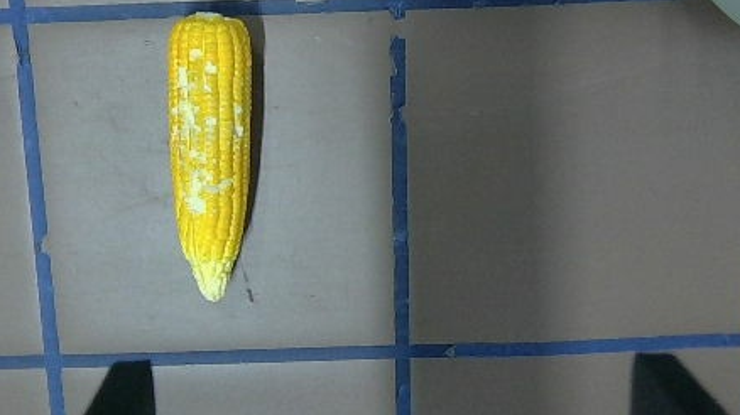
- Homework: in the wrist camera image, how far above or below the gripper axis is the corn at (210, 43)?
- 5.5 cm up
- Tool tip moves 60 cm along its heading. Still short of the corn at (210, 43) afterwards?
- no
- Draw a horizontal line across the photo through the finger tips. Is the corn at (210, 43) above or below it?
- above
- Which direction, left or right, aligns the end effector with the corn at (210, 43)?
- left
